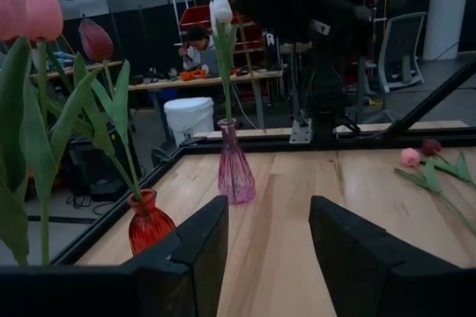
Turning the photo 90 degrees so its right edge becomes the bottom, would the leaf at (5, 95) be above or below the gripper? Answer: Above.
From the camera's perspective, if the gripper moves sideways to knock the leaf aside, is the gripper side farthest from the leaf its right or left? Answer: Right.
